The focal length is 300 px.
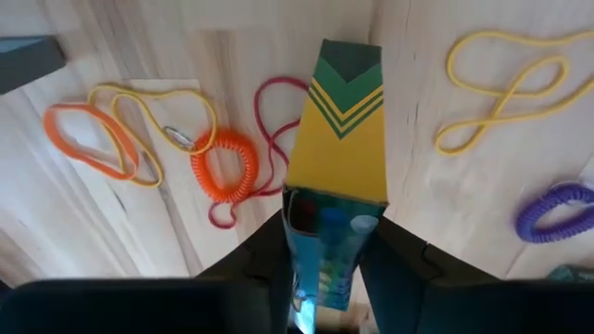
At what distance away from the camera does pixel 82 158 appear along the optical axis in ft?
0.693

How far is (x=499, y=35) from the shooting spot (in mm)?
142

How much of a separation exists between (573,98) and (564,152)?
0.037 m

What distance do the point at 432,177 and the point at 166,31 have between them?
0.181m

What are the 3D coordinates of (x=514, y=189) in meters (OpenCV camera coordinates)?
(0.144, 0.013, 0.199)

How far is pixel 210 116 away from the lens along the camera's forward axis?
18.4 centimetres

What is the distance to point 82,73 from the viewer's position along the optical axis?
0.570ft

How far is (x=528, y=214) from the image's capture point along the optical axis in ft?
0.674

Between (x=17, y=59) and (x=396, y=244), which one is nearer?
(x=396, y=244)

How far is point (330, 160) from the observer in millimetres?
79

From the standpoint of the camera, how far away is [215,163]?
0.205 metres

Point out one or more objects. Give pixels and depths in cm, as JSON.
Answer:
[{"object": "purple coil", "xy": [556, 209], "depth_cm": 20.5}, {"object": "orange coil", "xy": [224, 167], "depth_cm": 20.6}]

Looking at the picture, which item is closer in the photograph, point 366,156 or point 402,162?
point 366,156

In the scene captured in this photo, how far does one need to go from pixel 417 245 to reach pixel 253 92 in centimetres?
13.0

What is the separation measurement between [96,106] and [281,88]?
0.118 meters

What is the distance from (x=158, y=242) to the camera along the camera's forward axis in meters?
0.270

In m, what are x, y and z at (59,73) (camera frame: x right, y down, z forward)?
(-0.141, -0.057, 0.175)

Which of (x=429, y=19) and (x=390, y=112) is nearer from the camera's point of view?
(x=429, y=19)
